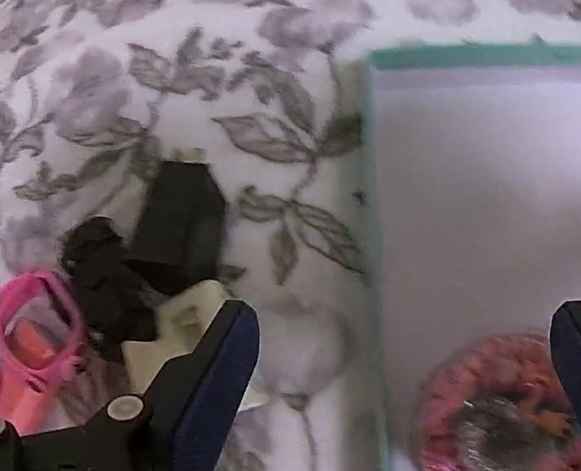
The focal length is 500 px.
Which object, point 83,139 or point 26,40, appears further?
point 26,40

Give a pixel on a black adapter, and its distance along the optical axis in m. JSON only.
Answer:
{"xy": [181, 222], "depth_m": 0.205}

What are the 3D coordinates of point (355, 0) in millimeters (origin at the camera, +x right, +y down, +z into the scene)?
(37, -149, 290)

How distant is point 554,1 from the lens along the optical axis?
26.3 centimetres

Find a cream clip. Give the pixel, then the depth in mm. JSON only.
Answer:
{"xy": [177, 323], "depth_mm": 204}

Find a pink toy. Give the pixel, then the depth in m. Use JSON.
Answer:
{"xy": [32, 343], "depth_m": 0.216}

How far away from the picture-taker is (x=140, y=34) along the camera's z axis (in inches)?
11.96

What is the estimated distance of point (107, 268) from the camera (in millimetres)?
220

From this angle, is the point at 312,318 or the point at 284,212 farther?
the point at 284,212

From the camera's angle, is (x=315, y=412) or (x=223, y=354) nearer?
(x=223, y=354)

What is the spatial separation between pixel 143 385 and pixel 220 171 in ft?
0.383

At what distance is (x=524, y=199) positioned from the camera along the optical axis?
216 mm

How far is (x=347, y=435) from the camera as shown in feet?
0.639

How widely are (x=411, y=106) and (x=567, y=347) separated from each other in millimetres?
181

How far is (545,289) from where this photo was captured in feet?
0.647

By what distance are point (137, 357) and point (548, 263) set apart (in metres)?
0.182

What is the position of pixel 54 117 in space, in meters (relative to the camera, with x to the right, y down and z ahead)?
(-0.157, -0.070, 0.294)

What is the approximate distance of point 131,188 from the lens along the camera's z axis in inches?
10.39

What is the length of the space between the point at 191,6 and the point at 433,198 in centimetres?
21.0

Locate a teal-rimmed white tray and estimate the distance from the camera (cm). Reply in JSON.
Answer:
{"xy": [372, 238], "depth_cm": 20.1}

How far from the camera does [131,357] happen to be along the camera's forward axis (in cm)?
19.3
